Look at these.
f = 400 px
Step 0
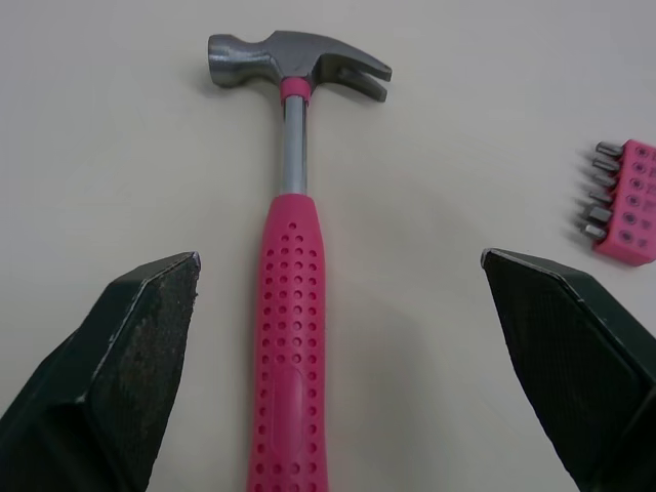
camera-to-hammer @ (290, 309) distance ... 0.12 meters
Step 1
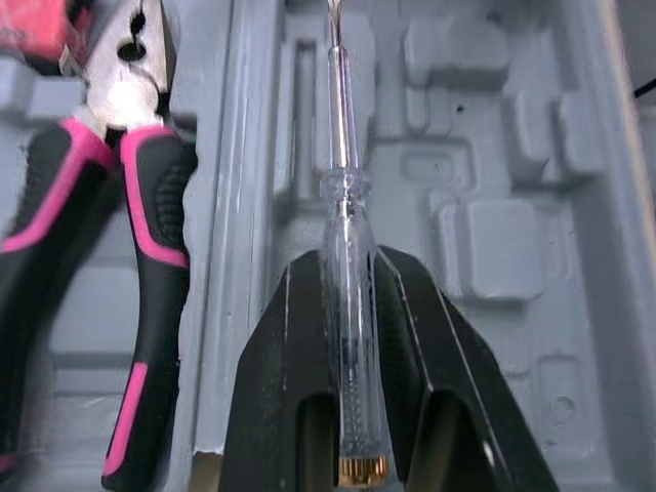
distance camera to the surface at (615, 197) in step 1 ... 0.12 meters
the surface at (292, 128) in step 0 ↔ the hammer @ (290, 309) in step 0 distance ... 0.07 meters
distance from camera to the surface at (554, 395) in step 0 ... 0.07 meters
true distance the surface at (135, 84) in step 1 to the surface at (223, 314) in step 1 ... 0.08 meters
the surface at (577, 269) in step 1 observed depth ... 0.13 meters
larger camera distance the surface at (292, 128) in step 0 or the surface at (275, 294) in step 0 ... The surface at (292, 128) in step 0
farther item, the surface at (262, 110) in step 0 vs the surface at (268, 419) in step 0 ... The surface at (262, 110) in step 0
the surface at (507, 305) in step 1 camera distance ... 0.12 meters
